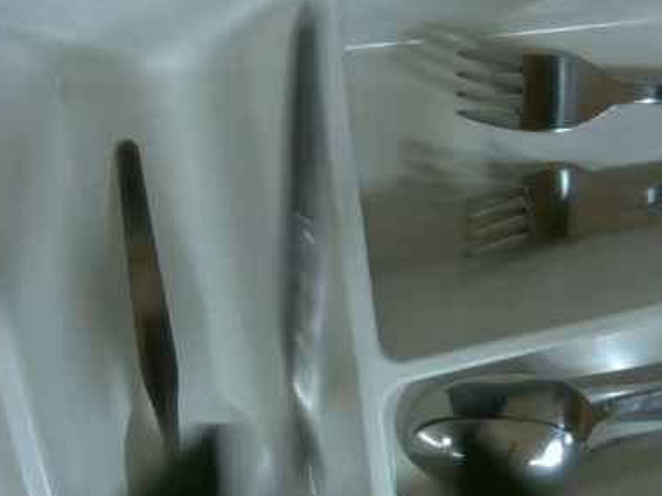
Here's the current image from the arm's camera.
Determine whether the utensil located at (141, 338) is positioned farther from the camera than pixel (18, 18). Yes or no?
Yes.
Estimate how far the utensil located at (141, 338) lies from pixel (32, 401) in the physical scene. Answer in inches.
About 1.5 in.
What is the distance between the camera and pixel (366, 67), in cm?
Approximately 17.6 cm.
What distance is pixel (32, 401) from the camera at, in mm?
Depth: 174 mm.
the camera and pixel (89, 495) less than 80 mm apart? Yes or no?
No.
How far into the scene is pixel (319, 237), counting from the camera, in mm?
The camera is 151 mm from pixel (319, 237).
